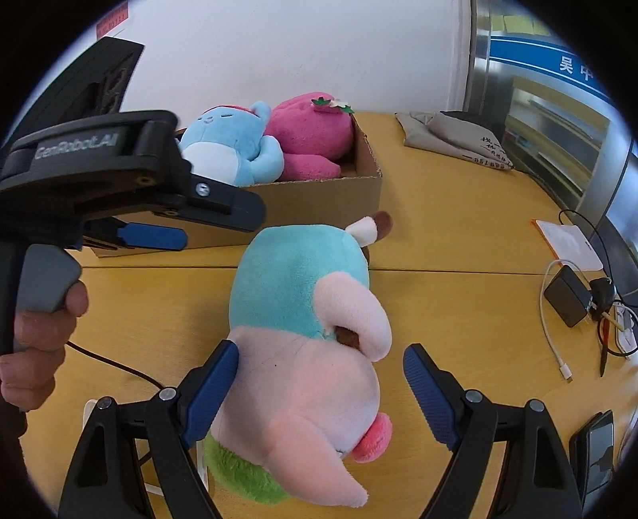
> What is the depth value of point (x=333, y=378)?
A) 1.4 in
B) 4.1 in
C) 2.4 in
B)
> How far from the camera would you say point (x=415, y=406) is?
A) 6.3 in
B) 4.0 in
A)
> Point (x=262, y=179) is how far from point (x=207, y=320)?
A) 15.4 in
B) 7.1 in
C) 72.5 in
D) 33.4 in
B)
